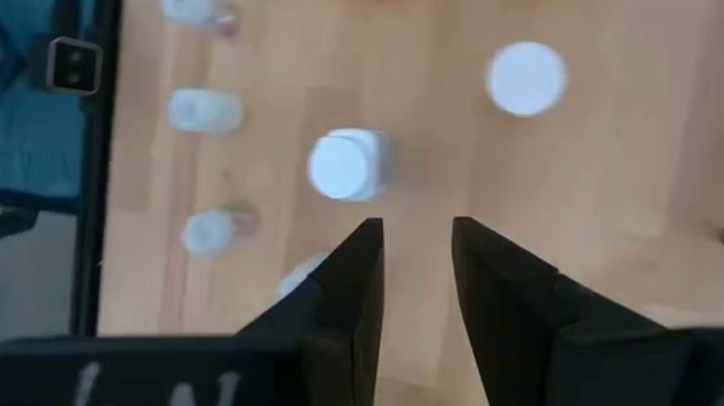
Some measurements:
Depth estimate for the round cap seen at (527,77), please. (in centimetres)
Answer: 27.0 centimetres
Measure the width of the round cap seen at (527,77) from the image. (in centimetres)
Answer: 4.7 centimetres
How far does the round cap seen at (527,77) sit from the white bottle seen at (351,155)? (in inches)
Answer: 4.6 inches
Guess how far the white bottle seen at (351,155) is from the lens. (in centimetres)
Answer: 27.8 centimetres
